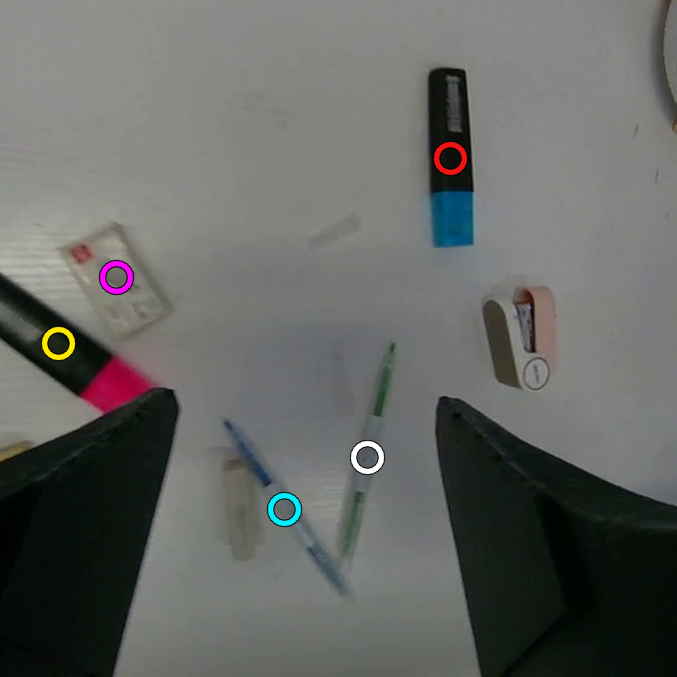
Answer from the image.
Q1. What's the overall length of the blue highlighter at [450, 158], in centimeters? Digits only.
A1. 10.4

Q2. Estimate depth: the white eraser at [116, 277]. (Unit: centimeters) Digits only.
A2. 27.9

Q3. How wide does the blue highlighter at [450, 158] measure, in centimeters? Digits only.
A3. 2.6

